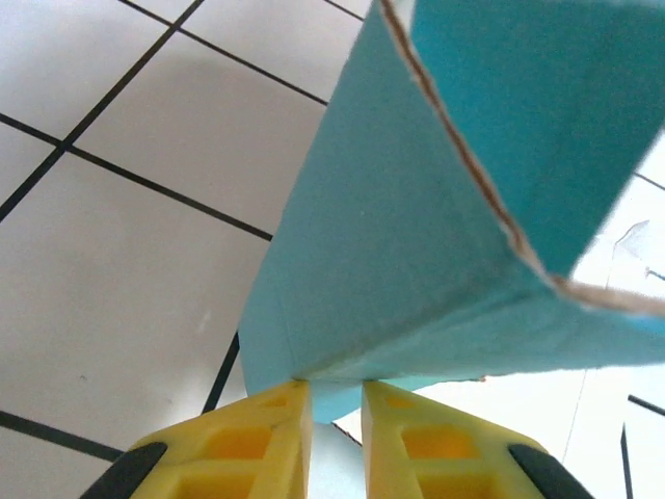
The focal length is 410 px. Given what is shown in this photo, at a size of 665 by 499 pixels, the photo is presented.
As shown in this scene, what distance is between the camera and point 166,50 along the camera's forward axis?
0.217 meters

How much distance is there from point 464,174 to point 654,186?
1.265 feet

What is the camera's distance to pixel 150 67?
209 millimetres

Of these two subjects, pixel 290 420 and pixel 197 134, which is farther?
pixel 197 134

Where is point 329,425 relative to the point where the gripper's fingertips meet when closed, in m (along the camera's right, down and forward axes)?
(-0.002, 0.034, 0.067)

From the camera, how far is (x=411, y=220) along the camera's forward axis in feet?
0.182

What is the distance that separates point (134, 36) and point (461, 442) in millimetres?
240

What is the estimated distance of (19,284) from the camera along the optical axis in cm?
14.5

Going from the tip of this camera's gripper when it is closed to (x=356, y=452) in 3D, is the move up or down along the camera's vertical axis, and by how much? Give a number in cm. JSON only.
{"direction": "down", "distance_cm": 4.4}

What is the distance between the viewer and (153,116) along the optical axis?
0.642 ft

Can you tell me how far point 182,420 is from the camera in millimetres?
144

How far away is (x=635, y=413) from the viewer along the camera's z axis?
21.9 centimetres

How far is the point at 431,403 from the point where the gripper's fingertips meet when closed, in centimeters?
2.4

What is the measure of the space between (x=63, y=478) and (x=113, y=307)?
5.6 centimetres

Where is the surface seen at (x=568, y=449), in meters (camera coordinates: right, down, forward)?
(0.113, 0.094, 0.194)

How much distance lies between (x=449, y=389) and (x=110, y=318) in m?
0.143

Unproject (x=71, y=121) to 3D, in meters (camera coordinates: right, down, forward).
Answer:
(-0.115, -0.058, 0.180)

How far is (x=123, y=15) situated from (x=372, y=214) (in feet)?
0.747

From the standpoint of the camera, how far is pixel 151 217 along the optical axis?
0.173m

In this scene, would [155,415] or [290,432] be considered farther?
[155,415]

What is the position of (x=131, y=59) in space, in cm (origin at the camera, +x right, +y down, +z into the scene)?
(-10.1, -9.7, 20.6)

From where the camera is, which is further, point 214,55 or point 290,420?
point 214,55

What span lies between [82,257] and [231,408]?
0.114 meters

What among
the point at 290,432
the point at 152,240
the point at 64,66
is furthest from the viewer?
the point at 64,66

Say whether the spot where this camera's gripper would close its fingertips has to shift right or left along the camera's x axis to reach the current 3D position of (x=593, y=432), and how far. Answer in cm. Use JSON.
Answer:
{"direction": "right", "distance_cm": 13.0}

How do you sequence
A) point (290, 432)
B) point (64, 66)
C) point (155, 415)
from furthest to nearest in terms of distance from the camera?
point (64, 66), point (155, 415), point (290, 432)

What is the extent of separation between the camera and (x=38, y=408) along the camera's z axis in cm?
13.1
